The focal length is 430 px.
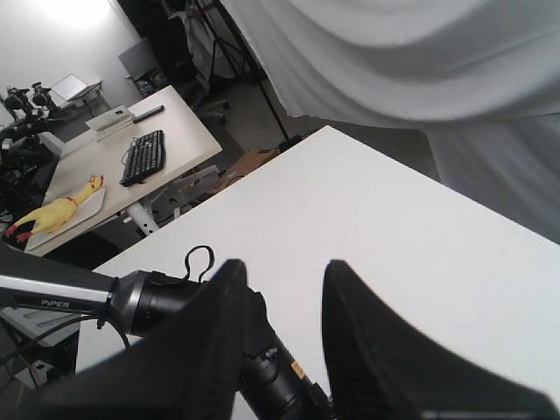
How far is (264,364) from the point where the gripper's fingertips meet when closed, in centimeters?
28.8

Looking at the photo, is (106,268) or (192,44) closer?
(106,268)

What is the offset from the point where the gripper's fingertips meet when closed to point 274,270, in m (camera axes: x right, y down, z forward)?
(-0.010, 0.101, 0.621)

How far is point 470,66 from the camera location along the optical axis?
1154 millimetres

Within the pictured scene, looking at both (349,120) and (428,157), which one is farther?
(349,120)

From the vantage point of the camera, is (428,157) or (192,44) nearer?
(428,157)

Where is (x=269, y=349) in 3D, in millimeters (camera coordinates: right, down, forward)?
(-9, 141, 389)

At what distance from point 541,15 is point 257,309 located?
2.988ft

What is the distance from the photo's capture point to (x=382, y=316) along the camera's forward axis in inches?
3.37

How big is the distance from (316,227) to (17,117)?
2.163 m

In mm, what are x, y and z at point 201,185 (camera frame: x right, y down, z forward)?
(-502, -43, 2784)

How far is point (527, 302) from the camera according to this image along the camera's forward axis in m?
0.500

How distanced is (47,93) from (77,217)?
176.6cm

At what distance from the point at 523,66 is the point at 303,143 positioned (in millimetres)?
550

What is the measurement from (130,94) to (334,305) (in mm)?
4006

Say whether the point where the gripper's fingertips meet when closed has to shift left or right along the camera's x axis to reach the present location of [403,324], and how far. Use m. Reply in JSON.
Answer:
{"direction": "right", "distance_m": 0.022}

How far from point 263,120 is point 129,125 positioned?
57.35 inches

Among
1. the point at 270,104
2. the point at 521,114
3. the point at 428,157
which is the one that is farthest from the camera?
the point at 270,104

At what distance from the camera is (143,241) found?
3.419 feet

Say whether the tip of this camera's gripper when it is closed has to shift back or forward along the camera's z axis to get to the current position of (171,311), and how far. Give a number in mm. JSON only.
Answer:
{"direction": "forward", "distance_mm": 259}

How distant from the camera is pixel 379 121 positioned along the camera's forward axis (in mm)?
1609

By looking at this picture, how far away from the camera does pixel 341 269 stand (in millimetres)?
110

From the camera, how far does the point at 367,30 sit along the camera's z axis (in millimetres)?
1352

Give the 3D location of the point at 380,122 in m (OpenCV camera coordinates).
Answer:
(0.375, -0.263, 1.611)

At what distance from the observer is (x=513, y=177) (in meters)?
1.279

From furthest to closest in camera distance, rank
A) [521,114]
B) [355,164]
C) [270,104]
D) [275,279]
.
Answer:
1. [270,104]
2. [521,114]
3. [355,164]
4. [275,279]

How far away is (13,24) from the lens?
10.593 ft
